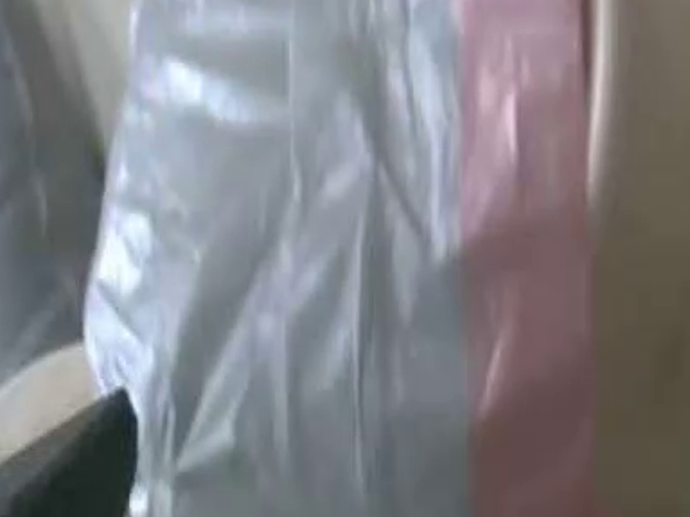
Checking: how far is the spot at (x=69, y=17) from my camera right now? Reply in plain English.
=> Relative to the camera, the spot at (x=69, y=17) sits at a depth of 80.8 centimetres.
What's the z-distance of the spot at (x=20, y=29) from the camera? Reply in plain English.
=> The z-distance from the camera to the spot at (x=20, y=29) is 79.4 centimetres.
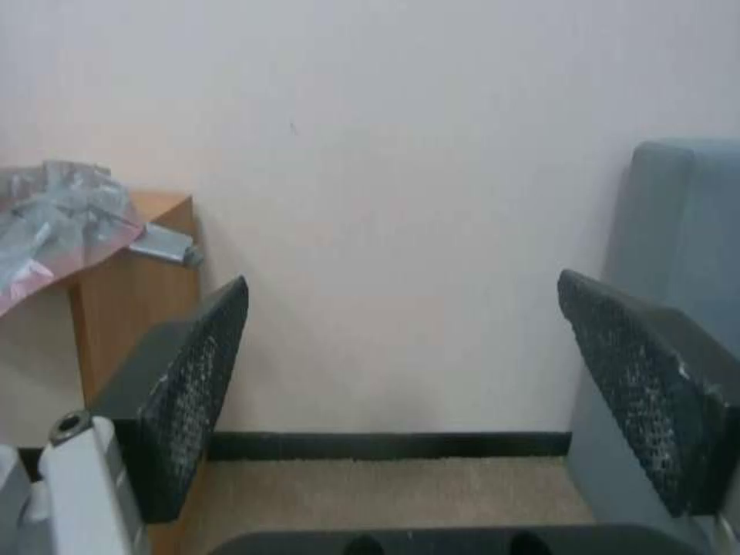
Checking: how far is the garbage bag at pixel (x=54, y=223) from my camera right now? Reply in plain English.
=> Relative to the camera, the garbage bag at pixel (x=54, y=223) sits at a depth of 36.6 centimetres.
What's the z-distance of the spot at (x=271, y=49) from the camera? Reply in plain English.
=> The z-distance from the camera to the spot at (x=271, y=49) is 63.8 centimetres.
